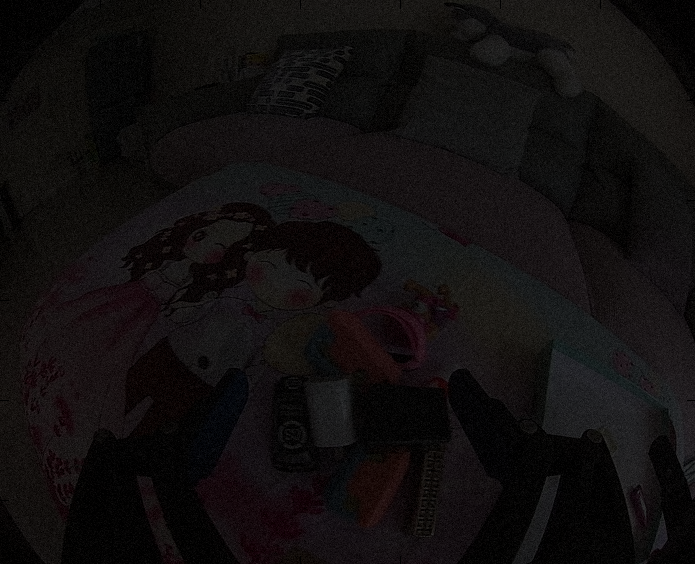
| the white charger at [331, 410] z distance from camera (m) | 0.147 |
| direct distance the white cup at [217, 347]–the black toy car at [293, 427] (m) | 0.074 |
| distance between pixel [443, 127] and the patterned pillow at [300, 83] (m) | 0.571 |
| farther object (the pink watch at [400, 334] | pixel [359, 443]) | pink watch at [400, 334] |
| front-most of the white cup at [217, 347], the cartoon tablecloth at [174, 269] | white cup |
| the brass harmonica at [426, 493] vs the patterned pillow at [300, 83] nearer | brass harmonica |
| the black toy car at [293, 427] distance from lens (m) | 0.151 |
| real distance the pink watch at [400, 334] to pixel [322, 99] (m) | 1.002 |
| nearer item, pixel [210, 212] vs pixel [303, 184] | pixel [210, 212] |
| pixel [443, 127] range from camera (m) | 0.608 |
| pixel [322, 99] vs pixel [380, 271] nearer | pixel [380, 271] |
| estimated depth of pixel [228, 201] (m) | 0.346 |
